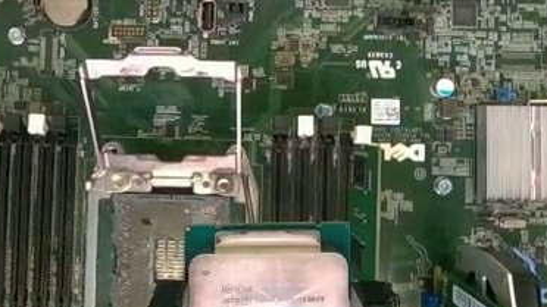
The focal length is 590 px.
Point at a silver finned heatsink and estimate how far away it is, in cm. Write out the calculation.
Position in the image: (531, 147)
Opposite edges: (532, 106), (532, 200)
Apparent size = 200 − 106 = 94 px
Physical size ≈ 4.0 cm
Distance = focal length × physical size / apparent size = 590 × 4.0 / 94 = 25.1 cm
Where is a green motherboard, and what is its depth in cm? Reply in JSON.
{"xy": [378, 77], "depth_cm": 26.3}
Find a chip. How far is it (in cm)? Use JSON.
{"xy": [463, 8], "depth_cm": 26.4}
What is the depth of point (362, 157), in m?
0.241
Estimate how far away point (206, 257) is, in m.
0.157
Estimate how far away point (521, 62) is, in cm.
26.2
